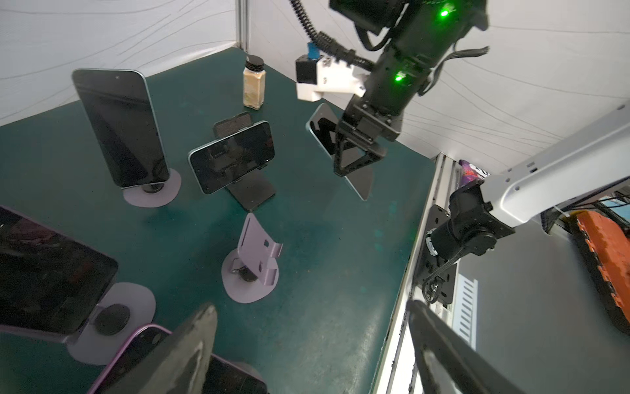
- Forward distance along the approach axis, fingertips to the teal phone at pixel <363, 186>?
- 24.8 centimetres
- aim check on the teal phone at pixel <363, 186>, tolerance 5 centimetres
Answer yes or no.
- no
- How far ahead, along the approach direction, is the empty purple stand at pixel <253, 245> from the gripper fingers?
- 15.8 centimetres
- From the jaws, how far left or right is the empty purple stand at pixel <253, 245>?
- 6.9 centimetres to the left
